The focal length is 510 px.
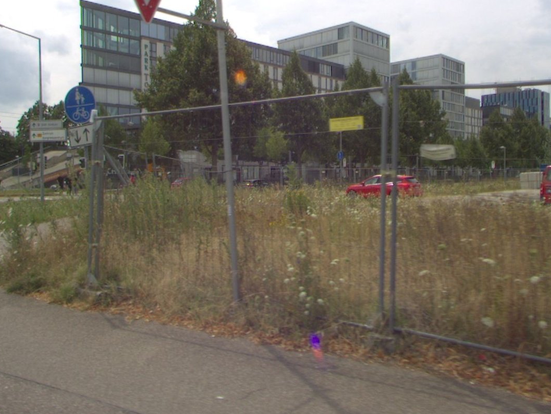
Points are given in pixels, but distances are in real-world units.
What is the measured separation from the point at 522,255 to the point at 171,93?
108 feet

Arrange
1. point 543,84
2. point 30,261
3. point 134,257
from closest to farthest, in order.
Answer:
point 543,84 → point 134,257 → point 30,261

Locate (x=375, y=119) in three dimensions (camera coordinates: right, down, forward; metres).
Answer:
(9.84, -8.26, 50.03)

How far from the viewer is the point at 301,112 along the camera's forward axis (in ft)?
145

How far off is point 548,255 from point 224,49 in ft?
10.4

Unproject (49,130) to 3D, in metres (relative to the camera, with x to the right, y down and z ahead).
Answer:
(-13.55, -4.41, 30.39)

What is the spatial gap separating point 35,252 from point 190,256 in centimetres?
222

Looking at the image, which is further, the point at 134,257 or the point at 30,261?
the point at 30,261

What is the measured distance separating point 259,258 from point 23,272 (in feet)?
11.1

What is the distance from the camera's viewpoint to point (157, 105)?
3442 centimetres

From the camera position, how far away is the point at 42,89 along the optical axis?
100ft

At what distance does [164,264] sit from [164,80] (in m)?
31.3

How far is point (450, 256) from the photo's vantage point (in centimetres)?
387

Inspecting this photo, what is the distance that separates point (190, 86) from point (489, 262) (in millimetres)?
34367

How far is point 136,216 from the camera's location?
22.4 feet

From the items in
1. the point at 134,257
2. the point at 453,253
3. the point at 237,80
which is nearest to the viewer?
the point at 453,253

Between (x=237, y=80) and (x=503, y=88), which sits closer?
(x=503, y=88)

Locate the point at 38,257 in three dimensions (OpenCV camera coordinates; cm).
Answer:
(-314, 64, 680)

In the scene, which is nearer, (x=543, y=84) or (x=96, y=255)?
(x=543, y=84)

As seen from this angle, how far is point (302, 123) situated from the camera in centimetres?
4448

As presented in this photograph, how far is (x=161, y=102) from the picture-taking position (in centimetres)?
3429

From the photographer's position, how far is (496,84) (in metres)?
3.49

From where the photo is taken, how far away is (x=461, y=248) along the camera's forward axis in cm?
389
